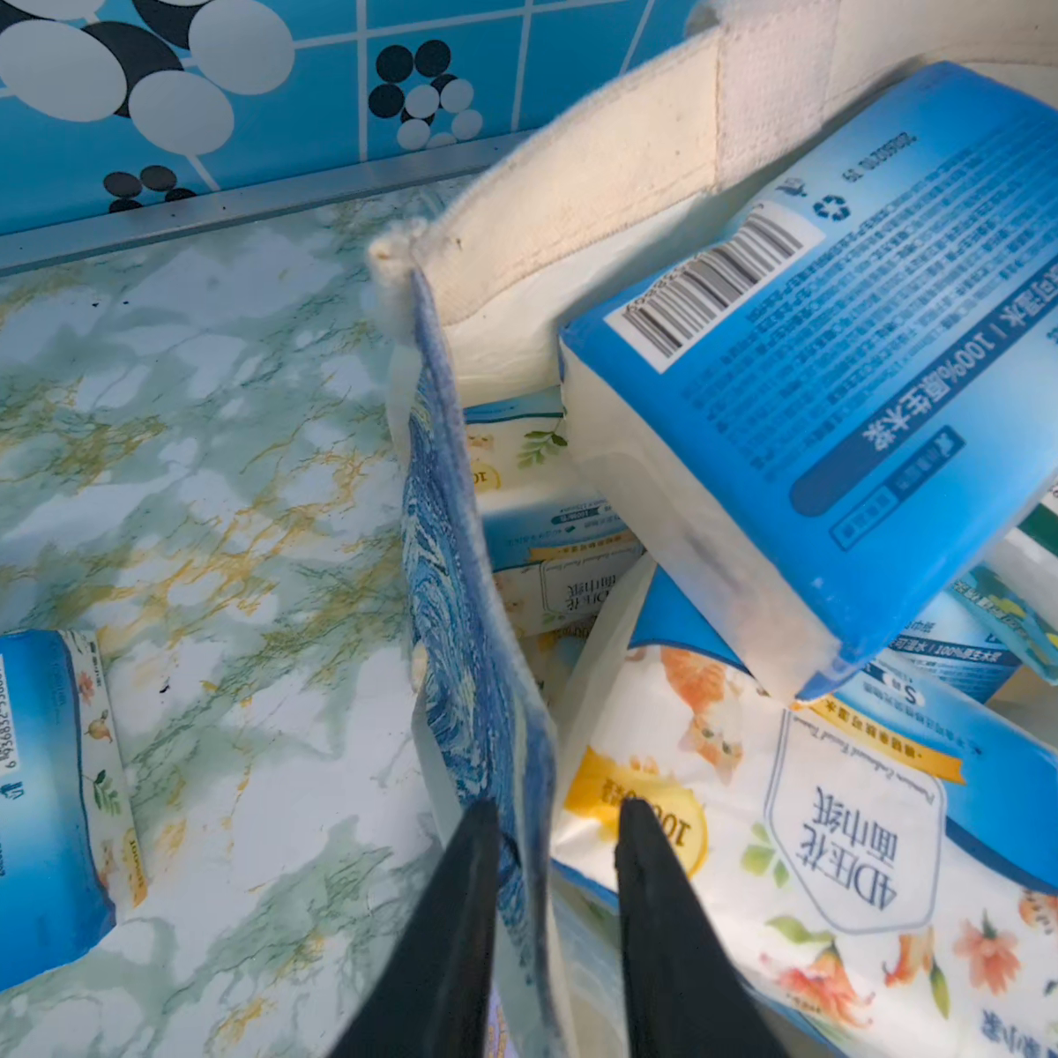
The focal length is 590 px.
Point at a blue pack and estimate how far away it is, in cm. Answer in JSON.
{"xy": [837, 394], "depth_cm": 12.0}
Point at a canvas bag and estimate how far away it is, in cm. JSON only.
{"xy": [631, 178], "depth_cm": 12.4}
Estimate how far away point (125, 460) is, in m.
0.340
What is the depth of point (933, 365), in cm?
12.0
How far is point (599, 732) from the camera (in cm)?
14.8
